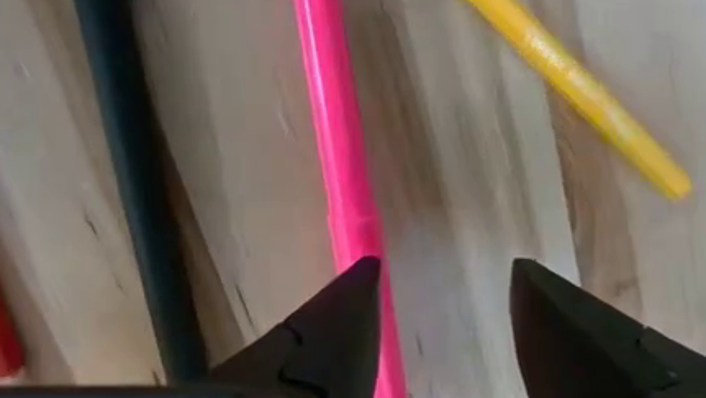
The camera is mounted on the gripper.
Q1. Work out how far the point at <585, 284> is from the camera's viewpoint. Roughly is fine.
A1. 137 mm

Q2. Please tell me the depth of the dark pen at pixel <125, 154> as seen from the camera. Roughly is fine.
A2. 121 mm

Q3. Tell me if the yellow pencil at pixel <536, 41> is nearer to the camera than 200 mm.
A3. Yes

